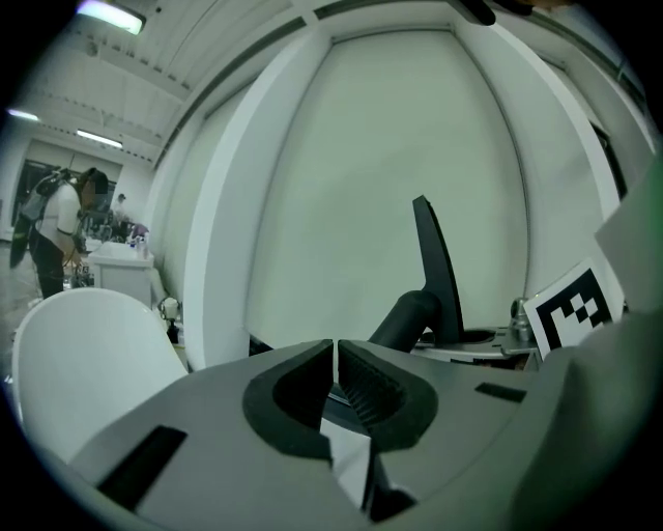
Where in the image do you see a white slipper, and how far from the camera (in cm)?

no white slipper in this image

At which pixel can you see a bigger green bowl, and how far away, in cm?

bigger green bowl not visible

Which one's nearer, the spot at (255, 345) or the spot at (295, 232)?

spot at (295, 232)

Guess how far the white wall at (394, 187) is from the lens. Give it in cm. Number only.

36.3

Camera distance of the spot at (223, 331) in cm? Number only.

47.2

